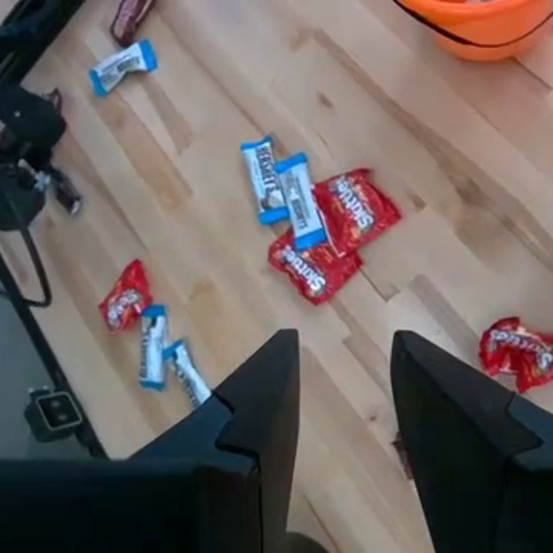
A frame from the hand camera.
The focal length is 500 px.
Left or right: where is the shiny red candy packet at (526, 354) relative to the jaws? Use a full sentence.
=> To line up with the shiny red candy packet at (526, 354), the gripper must shift right.
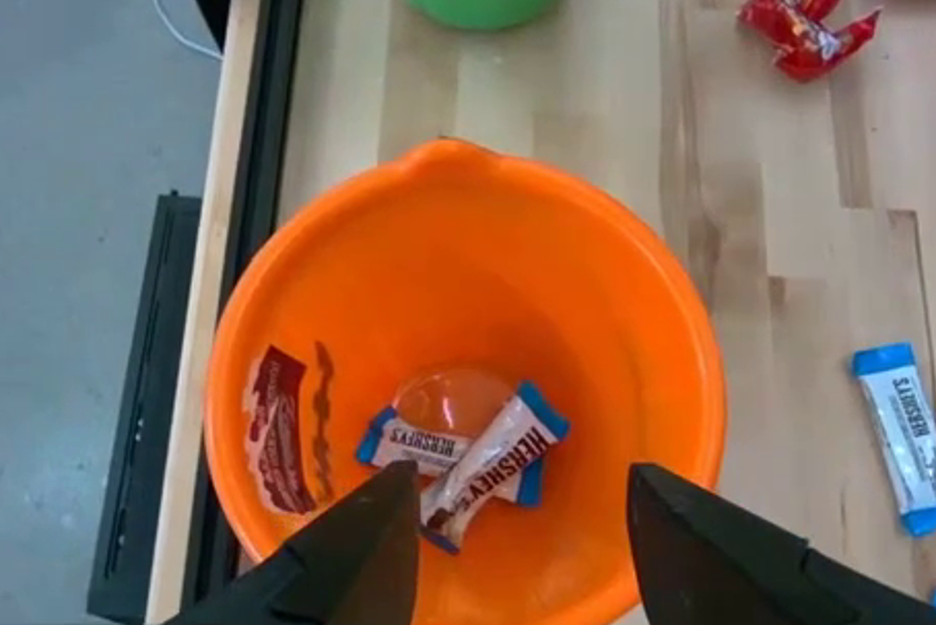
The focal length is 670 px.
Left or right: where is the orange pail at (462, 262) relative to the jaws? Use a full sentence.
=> To line up with the orange pail at (462, 262), the gripper must shift left.
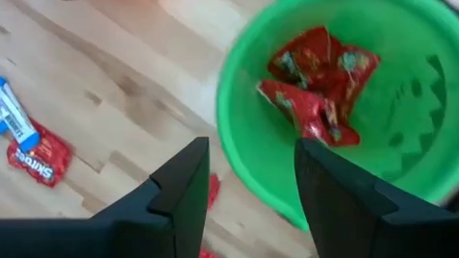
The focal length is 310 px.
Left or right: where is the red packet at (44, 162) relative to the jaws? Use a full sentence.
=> To line up with the red packet at (44, 162), the gripper must shift left.
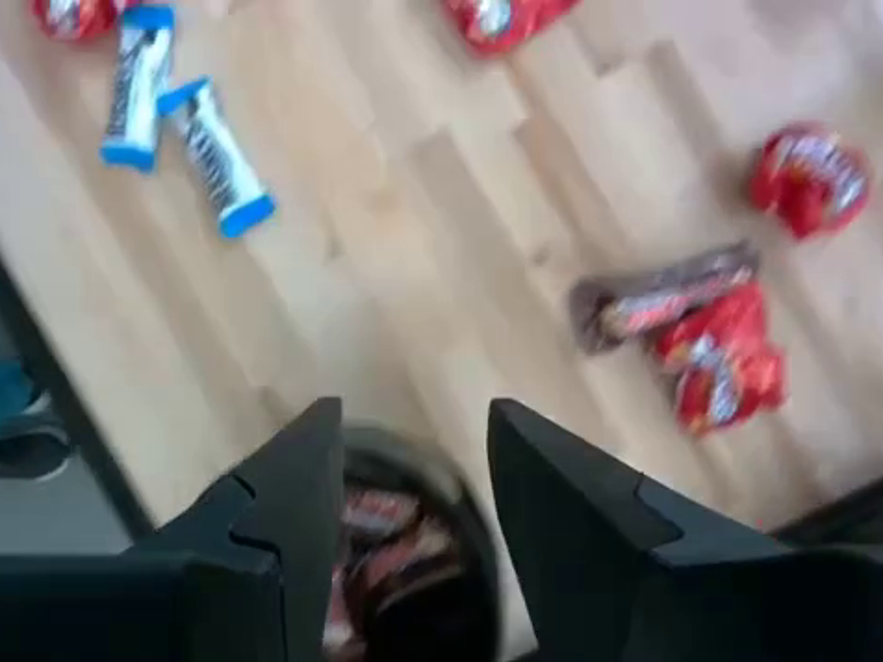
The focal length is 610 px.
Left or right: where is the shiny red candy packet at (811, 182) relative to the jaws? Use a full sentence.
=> To line up with the shiny red candy packet at (811, 182), the gripper must shift right.
